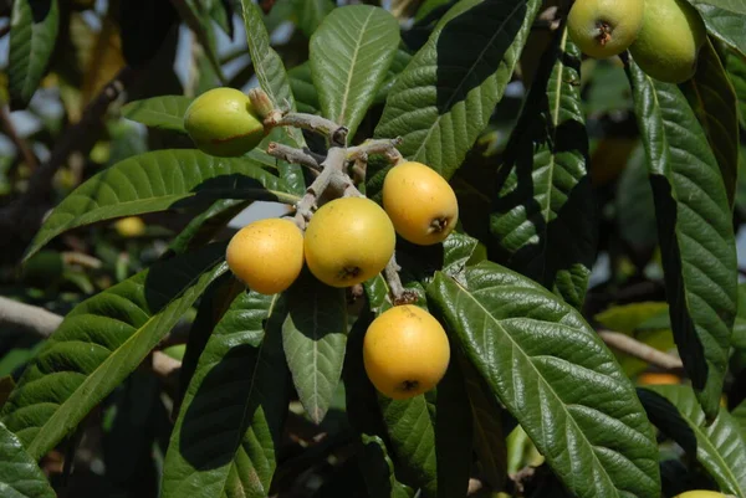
how long the cluster of loquat fruit at (341, 242) in real life
Measure in cm. Tell me briefly.
=> Around 15.0 cm, longest side.
What length does the fruit stalk at (310, 126) have, in cm? Tell me briefly.
=> I'd say 3.6 cm.
What does the yellow-orange fruit at (405, 352) measure across, in cm? Tell me briefly.
=> I'd estimate 3.9 cm.
